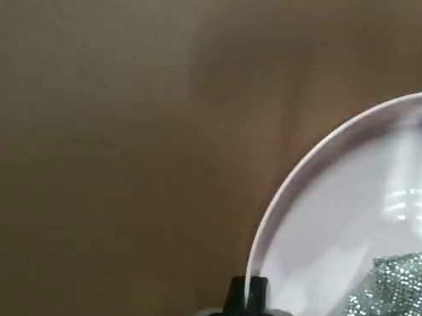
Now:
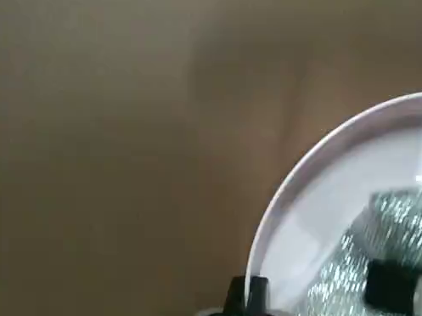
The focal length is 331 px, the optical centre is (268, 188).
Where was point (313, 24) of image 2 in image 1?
[314, 25]
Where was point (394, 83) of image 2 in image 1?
[394, 83]
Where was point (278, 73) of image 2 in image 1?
[280, 74]
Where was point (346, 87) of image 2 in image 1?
[347, 87]
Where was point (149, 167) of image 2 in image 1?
[153, 168]
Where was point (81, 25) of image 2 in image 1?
[86, 28]
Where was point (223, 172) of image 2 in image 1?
[226, 172]
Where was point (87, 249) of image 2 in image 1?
[93, 248]
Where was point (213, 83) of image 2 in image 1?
[216, 84]
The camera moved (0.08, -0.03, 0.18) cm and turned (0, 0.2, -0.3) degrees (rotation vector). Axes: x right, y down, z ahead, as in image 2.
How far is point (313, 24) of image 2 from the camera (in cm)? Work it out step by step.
Same point in image 1: (314, 25)
Lens distortion: small
Without the rotation = (314, 25) rotated by (0, -0.2, 0.3) degrees = (314, 25)
Shift in x = 314 − 313 = 1 px, too small to triangulate
Estimated depth ≈ 13.8 cm
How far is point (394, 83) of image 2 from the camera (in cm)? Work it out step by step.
Same point in image 1: (394, 83)
Lens distortion: small
Without the rotation = (394, 83) rotated by (0, -0.2, 0.3) degrees = (393, 84)
Shift in x = 393 − 394 = -1 px, too small to triangulate
Estimated depth ≈ 15.2 cm
